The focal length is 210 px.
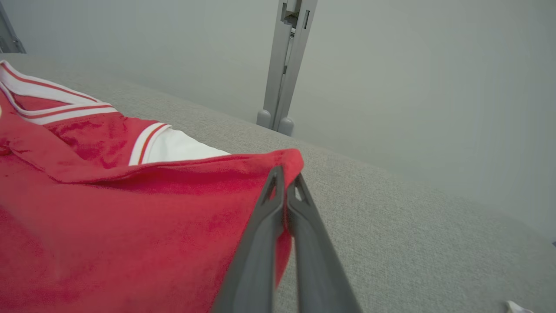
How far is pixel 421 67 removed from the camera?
45.2cm

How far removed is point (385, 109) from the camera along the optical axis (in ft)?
1.732

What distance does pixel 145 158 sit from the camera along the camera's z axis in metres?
0.216

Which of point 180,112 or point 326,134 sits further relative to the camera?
point 326,134

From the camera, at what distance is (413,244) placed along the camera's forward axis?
219 millimetres

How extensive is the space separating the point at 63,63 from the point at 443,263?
65.0cm

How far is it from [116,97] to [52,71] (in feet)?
0.491

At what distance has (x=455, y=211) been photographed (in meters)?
0.278

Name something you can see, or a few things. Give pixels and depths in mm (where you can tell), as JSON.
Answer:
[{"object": "red cloth", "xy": [152, 208]}, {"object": "grey post", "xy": [287, 65], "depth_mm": 540}]

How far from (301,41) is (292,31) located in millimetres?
30

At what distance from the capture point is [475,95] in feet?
1.480

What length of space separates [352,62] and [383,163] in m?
0.300

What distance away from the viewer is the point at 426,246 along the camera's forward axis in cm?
22.0

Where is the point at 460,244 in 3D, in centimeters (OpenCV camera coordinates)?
(20.6, 10.0, 23.3)

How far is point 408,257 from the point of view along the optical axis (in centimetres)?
20.5

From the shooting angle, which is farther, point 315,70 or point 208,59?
point 208,59

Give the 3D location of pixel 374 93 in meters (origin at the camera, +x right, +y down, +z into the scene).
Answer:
(0.235, -0.149, 0.513)

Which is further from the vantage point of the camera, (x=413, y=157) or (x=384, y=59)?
(x=413, y=157)
